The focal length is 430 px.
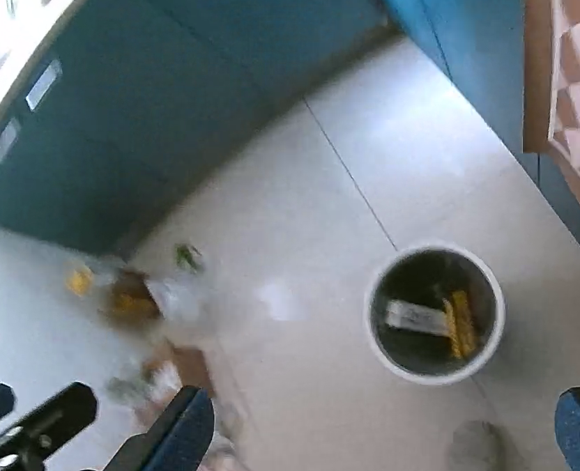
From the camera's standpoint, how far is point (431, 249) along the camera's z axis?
0.730 meters

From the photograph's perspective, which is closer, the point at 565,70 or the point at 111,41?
the point at 565,70

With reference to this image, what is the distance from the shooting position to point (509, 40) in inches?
17.46

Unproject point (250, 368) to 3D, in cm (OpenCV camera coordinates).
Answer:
(-11.8, 36.4, 116.4)

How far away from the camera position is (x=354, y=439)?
954 mm

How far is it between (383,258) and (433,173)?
24.6 centimetres

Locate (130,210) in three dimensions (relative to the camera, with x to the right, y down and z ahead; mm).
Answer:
(-527, -85, 1353)

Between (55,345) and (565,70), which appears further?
(55,345)

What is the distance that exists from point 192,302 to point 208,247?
245mm

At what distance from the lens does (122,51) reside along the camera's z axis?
0.872 m

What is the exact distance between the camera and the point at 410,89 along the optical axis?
1.102m

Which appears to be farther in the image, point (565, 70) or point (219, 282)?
point (219, 282)

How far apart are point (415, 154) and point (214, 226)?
0.659 meters

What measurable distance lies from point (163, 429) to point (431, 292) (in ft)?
2.796

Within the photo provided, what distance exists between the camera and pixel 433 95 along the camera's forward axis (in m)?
1.059

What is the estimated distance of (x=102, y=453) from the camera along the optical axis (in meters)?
0.942

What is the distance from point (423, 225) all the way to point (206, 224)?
2.313 ft

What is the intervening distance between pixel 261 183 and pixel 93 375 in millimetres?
749

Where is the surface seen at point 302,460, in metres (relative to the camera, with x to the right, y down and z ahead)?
(0.012, 0.577, 1.014)

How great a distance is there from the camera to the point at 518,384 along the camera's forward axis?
783mm

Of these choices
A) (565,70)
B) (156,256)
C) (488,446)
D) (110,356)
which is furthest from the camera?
(156,256)

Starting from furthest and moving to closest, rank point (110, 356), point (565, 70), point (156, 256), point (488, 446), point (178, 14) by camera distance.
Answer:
point (156, 256) > point (110, 356) > point (178, 14) > point (488, 446) > point (565, 70)

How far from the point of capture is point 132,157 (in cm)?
116.3
